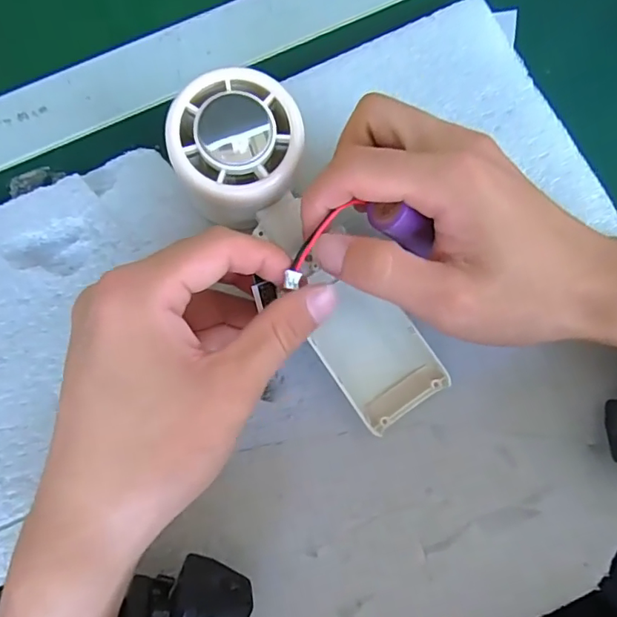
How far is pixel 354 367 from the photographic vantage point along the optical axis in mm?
239

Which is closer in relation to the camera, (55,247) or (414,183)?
(414,183)

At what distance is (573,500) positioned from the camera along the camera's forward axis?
0.237 meters

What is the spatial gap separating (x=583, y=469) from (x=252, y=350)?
0.552ft

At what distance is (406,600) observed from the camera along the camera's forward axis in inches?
9.03

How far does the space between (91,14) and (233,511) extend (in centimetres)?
61.2

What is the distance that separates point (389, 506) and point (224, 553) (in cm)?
7.6

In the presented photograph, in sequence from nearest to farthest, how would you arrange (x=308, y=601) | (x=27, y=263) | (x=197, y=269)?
(x=197, y=269) → (x=308, y=601) → (x=27, y=263)

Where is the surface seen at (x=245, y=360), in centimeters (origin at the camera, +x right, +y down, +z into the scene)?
(-2.2, 1.8, 18.2)

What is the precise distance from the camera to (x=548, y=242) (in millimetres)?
192

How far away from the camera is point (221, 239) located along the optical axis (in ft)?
0.611

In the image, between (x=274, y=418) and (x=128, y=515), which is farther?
(x=274, y=418)

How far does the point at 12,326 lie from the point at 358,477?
179mm

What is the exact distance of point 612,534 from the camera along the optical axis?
0.768ft

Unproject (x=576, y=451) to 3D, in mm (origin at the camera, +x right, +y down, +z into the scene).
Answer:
(124, 66, 243)

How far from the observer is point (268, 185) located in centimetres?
21.6

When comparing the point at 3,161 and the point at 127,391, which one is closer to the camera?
the point at 127,391

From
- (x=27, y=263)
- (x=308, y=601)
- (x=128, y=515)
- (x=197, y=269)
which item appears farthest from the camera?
(x=27, y=263)

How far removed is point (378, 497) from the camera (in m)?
0.238

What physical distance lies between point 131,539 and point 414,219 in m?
0.144

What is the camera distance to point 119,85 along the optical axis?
285mm

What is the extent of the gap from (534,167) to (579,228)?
7.6 cm

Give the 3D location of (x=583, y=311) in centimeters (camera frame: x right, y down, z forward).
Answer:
(10.3, 0.1, 19.7)
